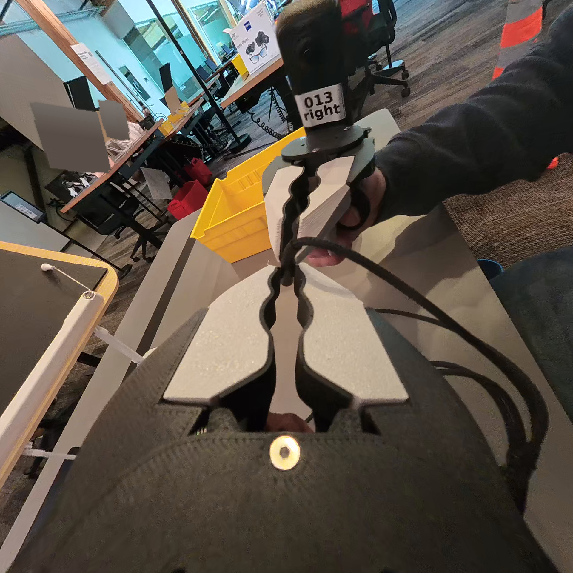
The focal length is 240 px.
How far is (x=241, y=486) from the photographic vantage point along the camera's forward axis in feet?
0.146

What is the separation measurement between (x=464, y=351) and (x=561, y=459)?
3.44 inches

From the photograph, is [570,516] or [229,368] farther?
[570,516]

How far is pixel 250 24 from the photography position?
136.0 centimetres

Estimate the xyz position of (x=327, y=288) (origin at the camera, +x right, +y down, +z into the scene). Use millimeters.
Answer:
(18, 1, 105)

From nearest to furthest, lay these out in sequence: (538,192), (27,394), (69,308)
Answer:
(27,394)
(69,308)
(538,192)

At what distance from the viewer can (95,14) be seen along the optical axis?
4927mm

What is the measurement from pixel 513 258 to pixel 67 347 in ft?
4.202

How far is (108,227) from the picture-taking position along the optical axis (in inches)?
99.40

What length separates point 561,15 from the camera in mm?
222

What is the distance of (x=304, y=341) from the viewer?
0.079m

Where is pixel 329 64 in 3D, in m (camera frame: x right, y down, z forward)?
(0.032, -0.165, 0.179)

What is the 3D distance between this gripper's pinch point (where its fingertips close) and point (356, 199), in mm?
87

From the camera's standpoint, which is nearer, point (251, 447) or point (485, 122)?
point (251, 447)

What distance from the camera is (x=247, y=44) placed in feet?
4.690

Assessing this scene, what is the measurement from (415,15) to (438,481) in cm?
487.6

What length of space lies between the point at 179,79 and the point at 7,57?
3.068 metres

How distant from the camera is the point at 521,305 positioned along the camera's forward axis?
10.65 inches

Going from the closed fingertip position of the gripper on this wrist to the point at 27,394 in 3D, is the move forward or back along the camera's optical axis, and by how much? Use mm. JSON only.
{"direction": "forward", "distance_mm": 96}

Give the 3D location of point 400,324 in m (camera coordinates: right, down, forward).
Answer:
(0.130, 0.043, 0.272)

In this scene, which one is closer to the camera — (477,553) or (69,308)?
(477,553)

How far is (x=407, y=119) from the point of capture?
1.797 m

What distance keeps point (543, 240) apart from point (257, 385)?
127.5 centimetres

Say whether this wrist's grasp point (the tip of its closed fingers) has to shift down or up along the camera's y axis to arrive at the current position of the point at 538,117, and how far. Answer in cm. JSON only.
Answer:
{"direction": "up", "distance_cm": 15.8}

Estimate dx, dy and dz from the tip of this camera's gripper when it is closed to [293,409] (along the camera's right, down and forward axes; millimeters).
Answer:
(8, 153, 135)

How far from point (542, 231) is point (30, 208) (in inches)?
149.87

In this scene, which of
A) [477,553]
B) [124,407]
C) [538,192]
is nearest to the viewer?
[477,553]
